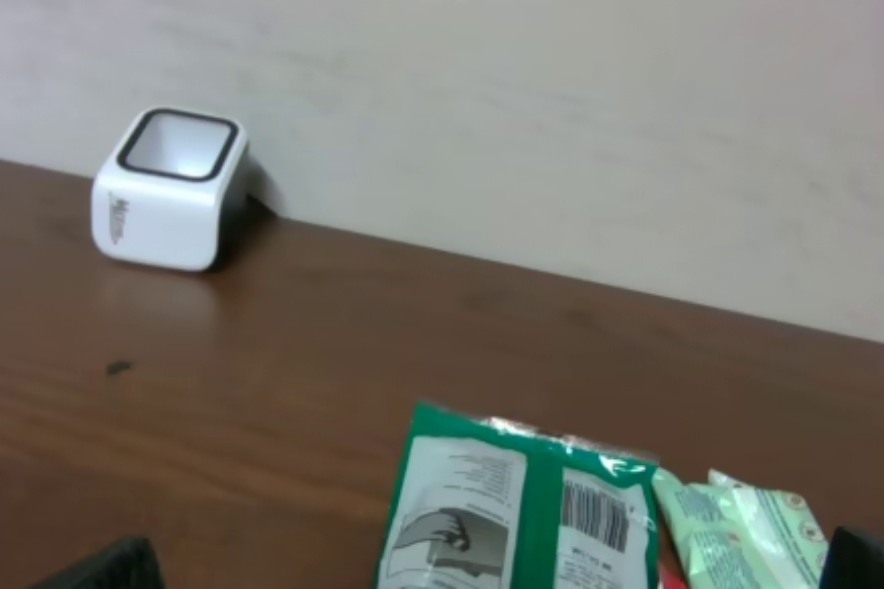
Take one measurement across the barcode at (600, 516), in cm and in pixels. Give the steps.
Actual size ≈ 3.5 cm
Edge pixels: (562, 498), (626, 529)
Apparent size = √((626 - 562)² + (529 - 498)²) = 71 px
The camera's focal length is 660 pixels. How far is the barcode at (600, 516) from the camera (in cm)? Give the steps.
Depth = focal length · actual size / apparent size = 660 · 3.5 / 71 = 32.5 cm
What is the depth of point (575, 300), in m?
0.588
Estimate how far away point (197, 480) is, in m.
0.321
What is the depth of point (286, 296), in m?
0.491
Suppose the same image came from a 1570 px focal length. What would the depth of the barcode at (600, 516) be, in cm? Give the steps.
Depth = focal length · actual size / apparent size = 1570 · 3.5 / 71 = 77.4 cm
